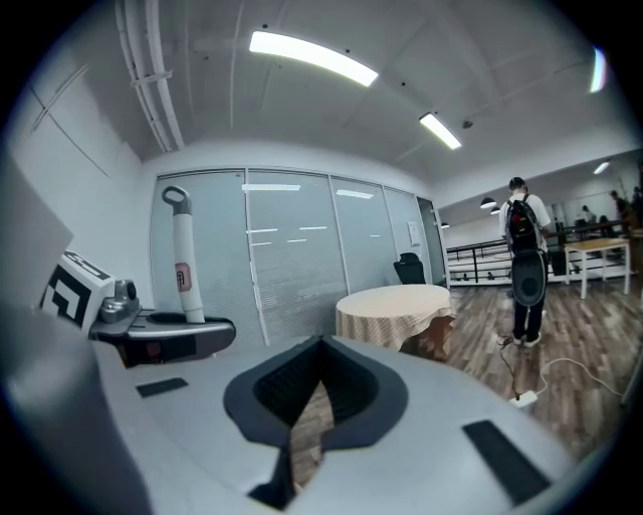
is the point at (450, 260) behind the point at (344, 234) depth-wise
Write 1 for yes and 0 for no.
1
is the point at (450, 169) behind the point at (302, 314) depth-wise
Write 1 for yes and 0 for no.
1
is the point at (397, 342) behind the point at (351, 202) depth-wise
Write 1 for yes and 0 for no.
0
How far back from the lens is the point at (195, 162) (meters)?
Approximately 1.24 m.
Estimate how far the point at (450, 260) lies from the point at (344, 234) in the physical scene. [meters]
Approximately 3.82 m.
